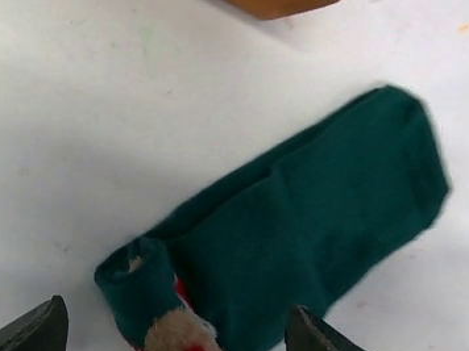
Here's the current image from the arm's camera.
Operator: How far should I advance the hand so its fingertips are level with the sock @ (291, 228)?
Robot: About 8.1 centimeters.
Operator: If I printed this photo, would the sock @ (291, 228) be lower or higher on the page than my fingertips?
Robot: The sock @ (291, 228) is higher in the photo.
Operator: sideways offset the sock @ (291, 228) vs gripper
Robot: It's 4.9 centimeters right.
